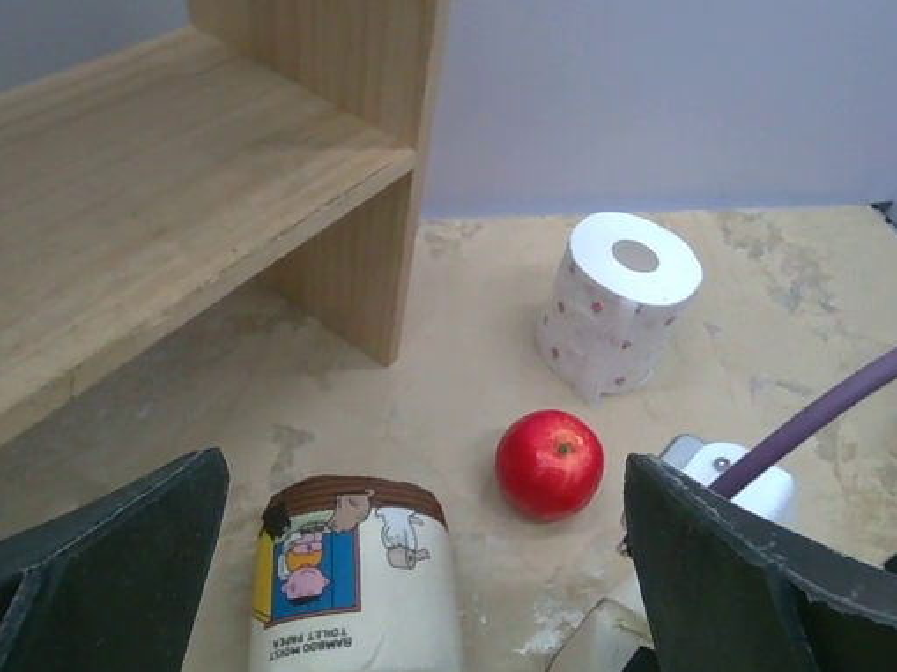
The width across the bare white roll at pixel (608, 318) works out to 100 millimetres.
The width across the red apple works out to 77 millimetres.
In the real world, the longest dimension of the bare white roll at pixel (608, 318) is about 150 millimetres.
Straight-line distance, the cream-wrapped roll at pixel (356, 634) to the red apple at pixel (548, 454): 186 millimetres.
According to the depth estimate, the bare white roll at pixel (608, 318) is 531 millimetres from the camera.
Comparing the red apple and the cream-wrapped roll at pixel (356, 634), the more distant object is the red apple.
